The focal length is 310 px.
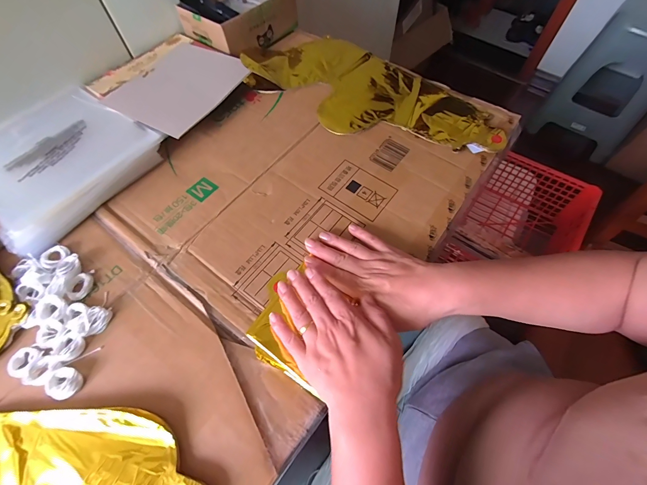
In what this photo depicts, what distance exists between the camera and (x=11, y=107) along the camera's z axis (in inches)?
18.87

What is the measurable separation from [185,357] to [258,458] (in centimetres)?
12.1

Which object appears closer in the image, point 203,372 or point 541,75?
point 203,372

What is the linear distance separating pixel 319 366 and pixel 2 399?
0.311 metres

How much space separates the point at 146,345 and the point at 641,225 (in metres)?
1.054

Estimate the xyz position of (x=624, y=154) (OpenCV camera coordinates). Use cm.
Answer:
(146.6, -42.8, 149.8)

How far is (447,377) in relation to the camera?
422 millimetres

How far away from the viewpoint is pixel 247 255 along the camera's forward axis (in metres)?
0.376

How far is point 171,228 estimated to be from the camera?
15.56 inches

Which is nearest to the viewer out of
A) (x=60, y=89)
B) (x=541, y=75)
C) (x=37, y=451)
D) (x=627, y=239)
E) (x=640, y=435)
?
(x=640, y=435)

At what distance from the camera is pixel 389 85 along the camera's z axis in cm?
52.6

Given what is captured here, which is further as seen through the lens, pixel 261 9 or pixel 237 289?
pixel 261 9

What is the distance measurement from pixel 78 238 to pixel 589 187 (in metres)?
1.055

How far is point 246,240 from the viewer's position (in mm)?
386

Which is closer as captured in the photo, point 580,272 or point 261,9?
point 580,272

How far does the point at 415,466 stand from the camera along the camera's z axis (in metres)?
0.347

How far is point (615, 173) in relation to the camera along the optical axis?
156.5 cm

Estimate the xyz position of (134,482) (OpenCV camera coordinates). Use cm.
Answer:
(-16.0, 20.3, 26.0)

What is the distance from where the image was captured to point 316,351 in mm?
287

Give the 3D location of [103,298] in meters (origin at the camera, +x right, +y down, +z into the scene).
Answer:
(-0.251, 0.064, 0.351)

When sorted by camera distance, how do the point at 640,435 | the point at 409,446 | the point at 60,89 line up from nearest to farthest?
1. the point at 640,435
2. the point at 409,446
3. the point at 60,89

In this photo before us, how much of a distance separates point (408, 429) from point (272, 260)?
10.69 inches

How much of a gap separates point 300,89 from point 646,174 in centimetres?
189.7
